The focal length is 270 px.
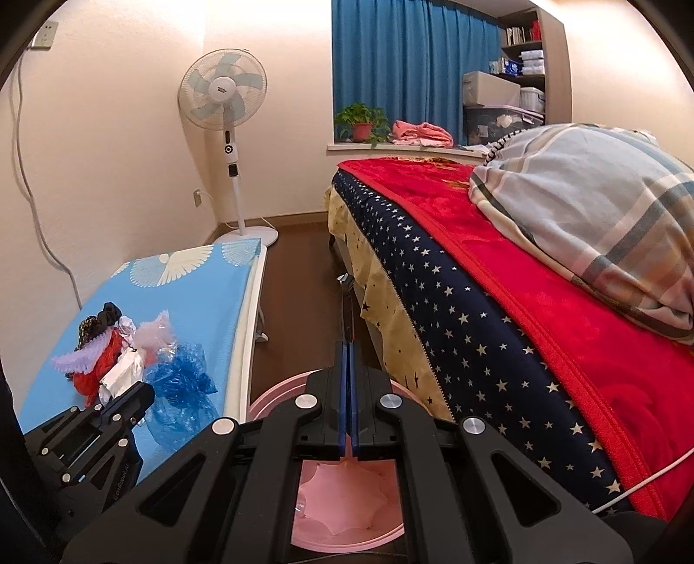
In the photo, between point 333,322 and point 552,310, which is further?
point 333,322

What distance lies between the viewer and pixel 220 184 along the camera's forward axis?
1422 mm

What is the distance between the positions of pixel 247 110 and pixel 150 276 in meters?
0.97

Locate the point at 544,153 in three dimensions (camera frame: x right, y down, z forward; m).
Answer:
(0.299, -0.199, 0.283)

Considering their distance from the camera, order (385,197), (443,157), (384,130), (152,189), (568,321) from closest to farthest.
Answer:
(568,321) → (385,197) → (152,189) → (443,157) → (384,130)

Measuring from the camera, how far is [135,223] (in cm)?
66.0

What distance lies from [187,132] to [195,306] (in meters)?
1.13

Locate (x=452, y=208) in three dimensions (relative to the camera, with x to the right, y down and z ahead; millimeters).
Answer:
(178, -131, 415)

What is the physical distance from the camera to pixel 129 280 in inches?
20.23

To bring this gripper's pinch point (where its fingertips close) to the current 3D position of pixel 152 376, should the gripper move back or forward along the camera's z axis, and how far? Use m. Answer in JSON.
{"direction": "forward", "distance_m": 0.033}

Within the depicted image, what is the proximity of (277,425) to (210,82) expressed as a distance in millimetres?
1386

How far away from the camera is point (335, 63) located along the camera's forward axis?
5.226 ft

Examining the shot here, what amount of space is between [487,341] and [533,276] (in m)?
0.10

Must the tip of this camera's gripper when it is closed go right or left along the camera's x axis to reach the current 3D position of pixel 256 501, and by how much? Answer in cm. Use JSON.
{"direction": "left", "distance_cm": 2.1}

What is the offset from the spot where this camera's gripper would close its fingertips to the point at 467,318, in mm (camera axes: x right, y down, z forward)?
(117, -4, 113)

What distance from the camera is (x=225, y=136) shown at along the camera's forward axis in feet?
3.65

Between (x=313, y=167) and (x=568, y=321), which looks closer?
(x=568, y=321)

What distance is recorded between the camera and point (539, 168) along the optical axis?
0.934 feet

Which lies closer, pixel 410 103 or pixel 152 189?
pixel 152 189

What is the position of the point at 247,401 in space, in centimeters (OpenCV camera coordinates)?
(-11.8, 13.8, 28.2)

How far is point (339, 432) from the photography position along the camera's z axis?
0.07 meters

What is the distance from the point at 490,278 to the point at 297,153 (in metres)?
1.48

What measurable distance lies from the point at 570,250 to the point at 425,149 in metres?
1.58

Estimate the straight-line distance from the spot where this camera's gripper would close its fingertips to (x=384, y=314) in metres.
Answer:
0.37

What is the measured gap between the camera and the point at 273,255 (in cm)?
136.9

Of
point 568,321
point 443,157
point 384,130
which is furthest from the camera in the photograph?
point 384,130

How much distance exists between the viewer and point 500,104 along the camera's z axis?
64.15 inches
